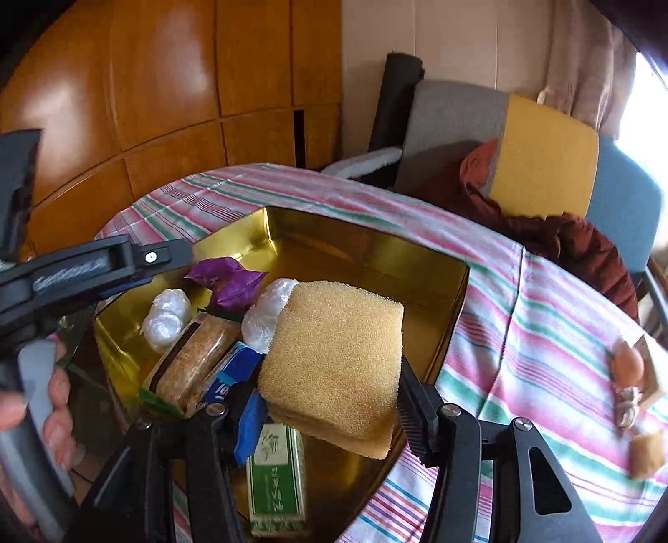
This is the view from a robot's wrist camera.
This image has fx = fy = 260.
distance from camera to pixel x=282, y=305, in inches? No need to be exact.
8 in

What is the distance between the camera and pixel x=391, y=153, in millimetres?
853 mm

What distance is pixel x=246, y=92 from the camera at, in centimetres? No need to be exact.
72 cm

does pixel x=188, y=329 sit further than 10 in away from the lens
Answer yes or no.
no

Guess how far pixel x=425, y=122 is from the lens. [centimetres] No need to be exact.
78 cm

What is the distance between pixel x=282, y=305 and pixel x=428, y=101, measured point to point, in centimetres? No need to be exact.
100 cm

